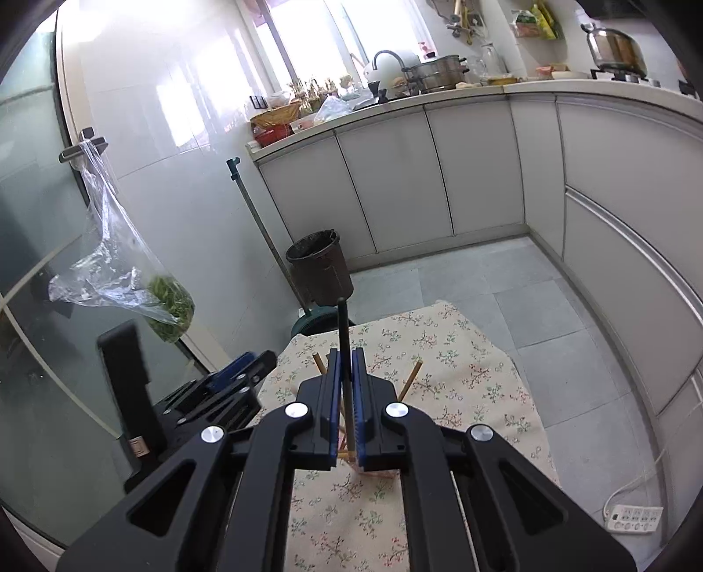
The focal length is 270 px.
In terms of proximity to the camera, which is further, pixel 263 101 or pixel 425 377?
pixel 263 101

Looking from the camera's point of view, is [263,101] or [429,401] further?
[263,101]

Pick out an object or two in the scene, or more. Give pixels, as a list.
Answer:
- black chopstick (343, 335)
- holder (345, 455)

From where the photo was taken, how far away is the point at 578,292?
0.793 m

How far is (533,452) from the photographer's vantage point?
1.009 ft

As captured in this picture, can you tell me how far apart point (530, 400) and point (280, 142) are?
128.0 centimetres

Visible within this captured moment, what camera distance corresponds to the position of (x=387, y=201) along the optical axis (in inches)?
47.74

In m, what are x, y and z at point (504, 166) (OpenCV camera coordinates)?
(0.735, -0.583, 1.008)

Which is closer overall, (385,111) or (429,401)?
(429,401)

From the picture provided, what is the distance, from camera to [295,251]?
1.293 m

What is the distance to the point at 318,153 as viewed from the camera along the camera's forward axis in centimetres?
110.8

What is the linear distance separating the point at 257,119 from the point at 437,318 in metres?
1.213

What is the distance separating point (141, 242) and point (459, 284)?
3.738ft

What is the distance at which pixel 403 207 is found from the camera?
1.224 metres

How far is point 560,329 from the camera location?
2.380 ft

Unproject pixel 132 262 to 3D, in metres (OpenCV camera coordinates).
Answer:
(-0.336, -0.045, 0.326)

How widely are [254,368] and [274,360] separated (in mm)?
24

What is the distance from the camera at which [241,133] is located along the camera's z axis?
1.073m
